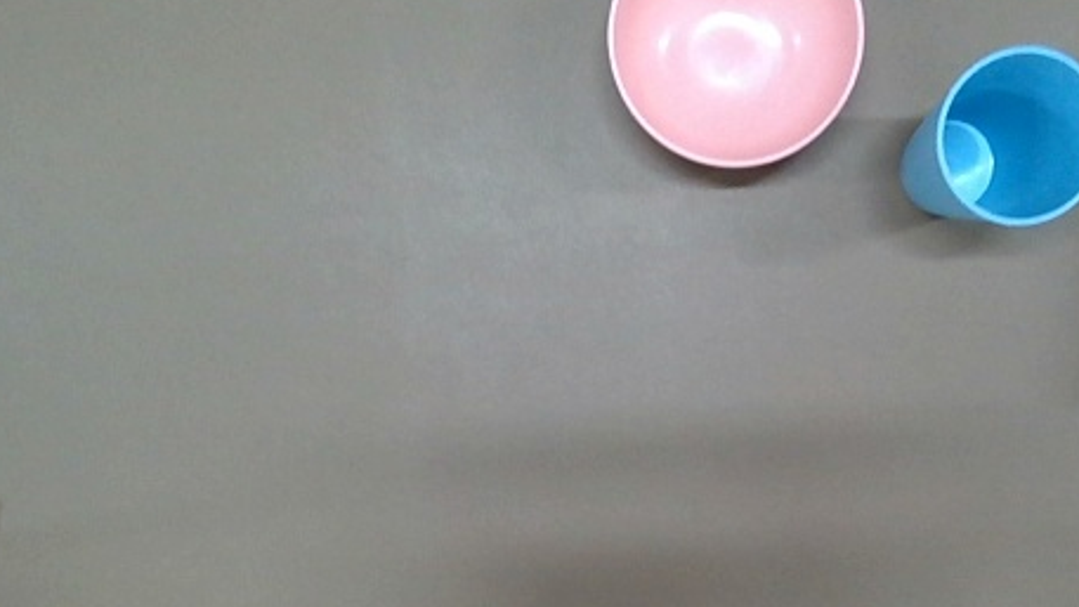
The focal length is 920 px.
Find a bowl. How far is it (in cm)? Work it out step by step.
Position in the image: (735, 29)
Edge pixels: (607, 34), (862, 34)
Size in the image = 862 - 607 = 255 px
Real size ≈ 13.6 cm
Depth = focal length · real size / size in the image = 920 · 13.6 / 255 = 49.1 cm
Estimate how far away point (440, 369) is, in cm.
55.8
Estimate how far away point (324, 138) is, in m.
0.54
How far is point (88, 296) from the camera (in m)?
0.55
